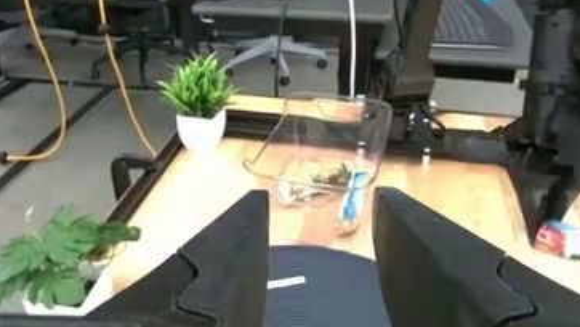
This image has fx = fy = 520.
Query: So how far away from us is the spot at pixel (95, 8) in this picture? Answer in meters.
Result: 2.184 m
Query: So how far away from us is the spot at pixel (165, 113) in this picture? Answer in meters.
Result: 3.022 m
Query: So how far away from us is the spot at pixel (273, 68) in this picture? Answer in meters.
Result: 3.564 m
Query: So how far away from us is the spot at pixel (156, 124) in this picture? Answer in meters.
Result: 2.897 m
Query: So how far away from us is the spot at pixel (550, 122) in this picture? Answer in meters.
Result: 0.459 m
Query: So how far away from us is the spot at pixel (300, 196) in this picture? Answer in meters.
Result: 0.778 m
